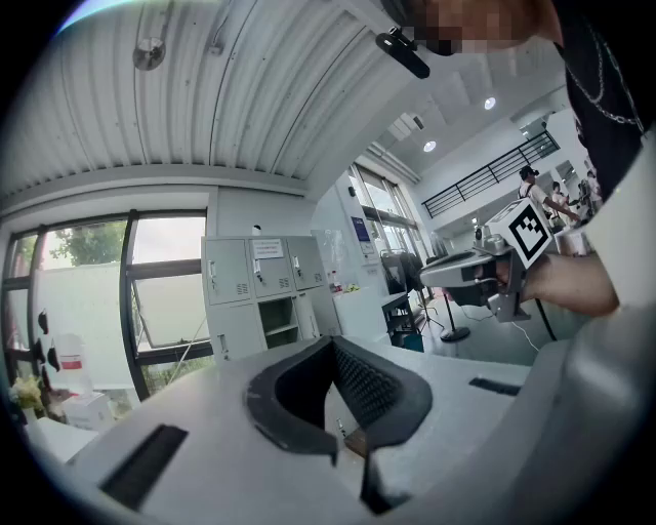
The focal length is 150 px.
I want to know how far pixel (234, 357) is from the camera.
The depth is 744 millimetres.
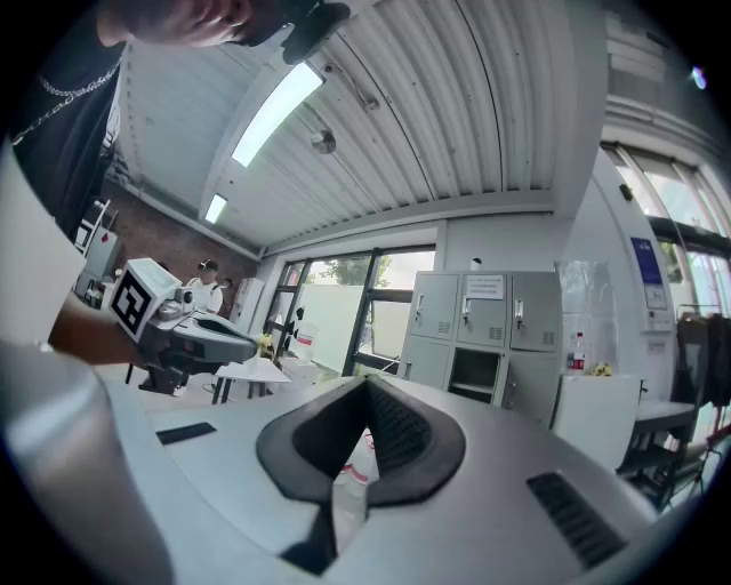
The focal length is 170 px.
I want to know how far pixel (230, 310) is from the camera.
The depth is 3851 millimetres.
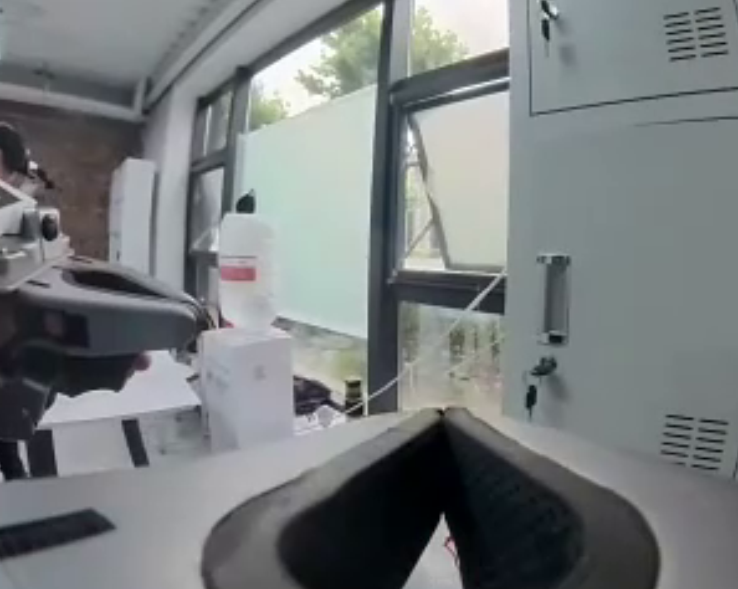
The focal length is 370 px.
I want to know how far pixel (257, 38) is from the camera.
The depth is 2211 millimetres.
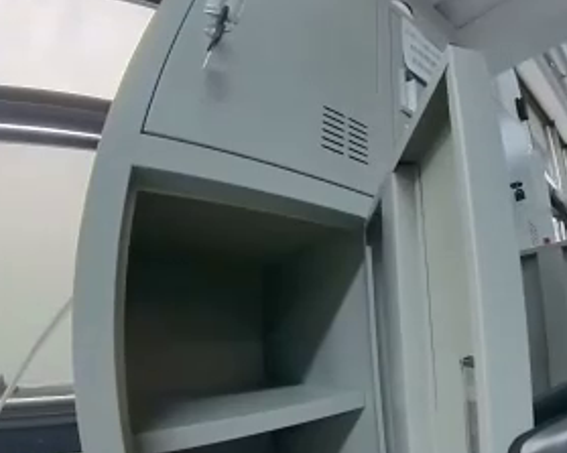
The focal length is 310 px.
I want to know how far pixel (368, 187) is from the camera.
The depth is 382 millimetres.
